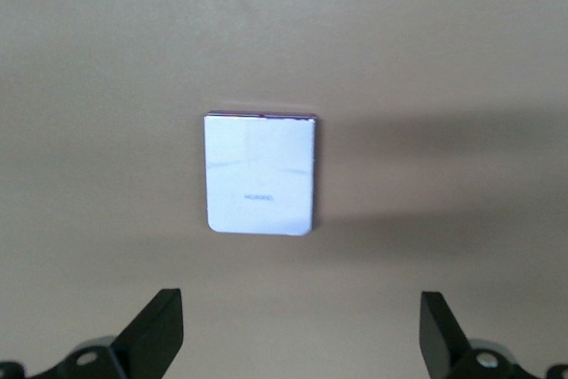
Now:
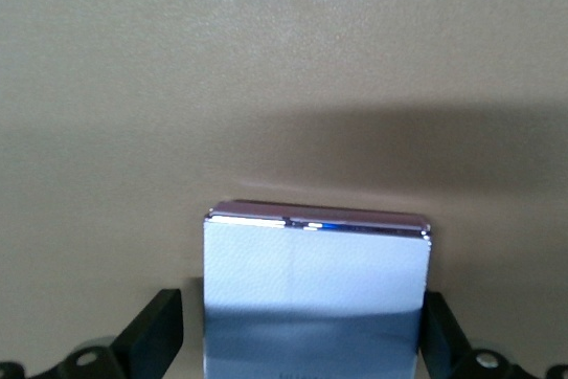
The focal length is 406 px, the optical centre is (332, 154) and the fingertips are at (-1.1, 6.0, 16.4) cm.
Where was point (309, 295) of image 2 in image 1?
[257, 153]
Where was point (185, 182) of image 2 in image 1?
[192, 103]
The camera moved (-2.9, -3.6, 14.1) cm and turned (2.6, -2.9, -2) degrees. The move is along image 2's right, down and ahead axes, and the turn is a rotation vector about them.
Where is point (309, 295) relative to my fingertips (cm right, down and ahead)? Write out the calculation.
Match in image 1: (257, 153)
Lens distortion: small
Corrected for the turn = (257, 153) rotated by (-2.6, 2.9, 2) degrees = (278, 169)
Shift in y = 169 − 295 = -126 px
Pixels from centre = 169 − 154 = 15 px
Depth = (focal length × move down − pixels from centre × move ahead) / shift = (406 × (-3.6) − 15 × 14.1) / (-126) = (-1461.6 − 211.5) / (-126) = -1673.1 / (-126) = 13.3 cm
Right of the camera = (x − centre x) × depth / focal length = (309 − 332) × 13.3 / 406 = -0.8 cm
Down from the camera = (y − centre y) × depth / focal length = (295 − 154) × 13.3 / 406 = 4.6 cm
From the fingertips = (right, down, depth) − fingertips = (-0.8, 4.6, 13.3) − (-1.1, 6.0, 16.4) = (0.3, -1.4, -3.1) cm
Between the fingers? maybe
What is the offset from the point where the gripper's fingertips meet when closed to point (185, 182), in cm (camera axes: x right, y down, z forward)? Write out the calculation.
Match in image 1: (192, 103)
Lens distortion: small
Corrected for the turn = (192, 103) rotated by (-2.6, 2.9, 2) degrees = (217, 118)
Shift in y = 118 − 182 = -64 px
Pixels from centre = 118 − 154 = -36 px
Depth = (focal length × move down − pixels from centre × move ahead) / shift = (406 × (-3.6) − (-36) × 14.1) / (-64) = (-1461.6 − (-507.6)) / (-64) = -954 / (-64) = 14.9 cm
Right of the camera = (x − centre x) × depth / focal length = (185 − 332) × 14.9 / 406 = -5.4 cm
Down from the camera = (y − centre y) × depth / focal length = (182 − 154) × 14.9 / 406 = 1.0 cm
From the fingertips = (right, down, depth) − fingertips = (-5.4, 1.0, 14.9) − (-1.1, 6.0, 16.4) = (-4.3, -5.0, -1.5) cm
Between the fingers? no
